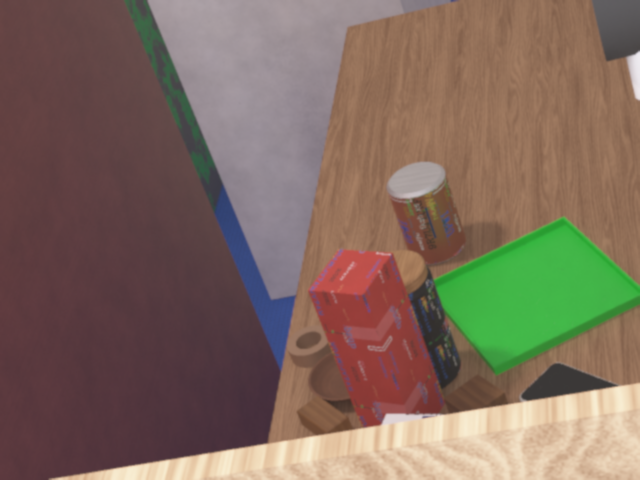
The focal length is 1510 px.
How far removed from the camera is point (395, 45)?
7.825 ft

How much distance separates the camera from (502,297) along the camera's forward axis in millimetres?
1768

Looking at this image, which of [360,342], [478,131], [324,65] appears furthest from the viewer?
[324,65]

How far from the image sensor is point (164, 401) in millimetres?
2357

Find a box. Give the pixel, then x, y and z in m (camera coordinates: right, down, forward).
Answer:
(375,336), at (0.056, 0.098, 1.528)

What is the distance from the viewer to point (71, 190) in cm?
217.2

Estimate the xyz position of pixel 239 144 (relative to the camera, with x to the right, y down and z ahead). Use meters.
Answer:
(-0.167, -0.198, 3.138)

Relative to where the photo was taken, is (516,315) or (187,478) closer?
(187,478)

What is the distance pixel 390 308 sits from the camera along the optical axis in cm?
154.2

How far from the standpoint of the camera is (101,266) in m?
2.222

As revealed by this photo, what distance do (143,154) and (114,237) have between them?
229 mm

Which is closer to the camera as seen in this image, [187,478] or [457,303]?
[187,478]

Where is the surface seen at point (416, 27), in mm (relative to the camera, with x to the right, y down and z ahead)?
(154, -339, 2413)

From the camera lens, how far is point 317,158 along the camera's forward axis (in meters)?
3.138

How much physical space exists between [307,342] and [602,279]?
356 mm

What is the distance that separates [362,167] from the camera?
211.2cm

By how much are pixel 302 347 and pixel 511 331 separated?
25.8cm

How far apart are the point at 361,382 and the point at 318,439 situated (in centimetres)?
73.0
